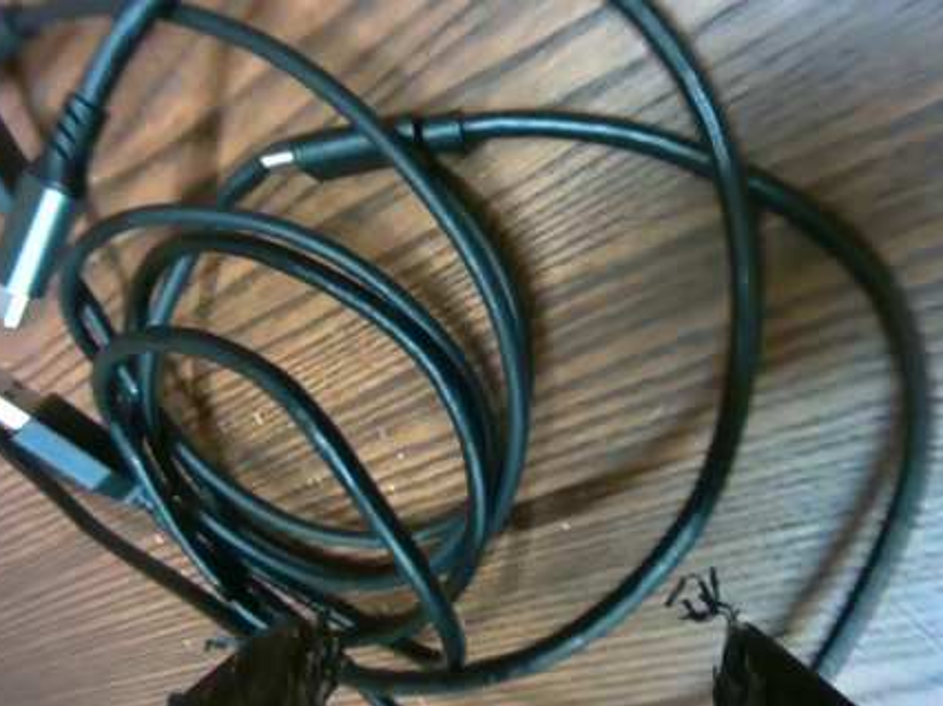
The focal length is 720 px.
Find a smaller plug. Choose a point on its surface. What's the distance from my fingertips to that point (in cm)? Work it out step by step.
Where the fingertips would meet: pixel (527, 659), depth ≈ 9.5 cm
Smaller plug: pixel (56, 432), depth ≈ 15.6 cm
Ahead = object depth - fingertip depth = 15.6 - 9.5 = 6.1 cm
Right of the fingertips ≈ -10.4 cm
Down from the fingertips ≈ -2.7 cm
Distance = √(ahead² + right² + down²) = √(6.1² + (-10.4)² + (-2.7)²) = 12.4 cm
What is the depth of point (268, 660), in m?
0.077
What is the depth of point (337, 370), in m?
0.160
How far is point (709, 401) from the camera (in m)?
0.131
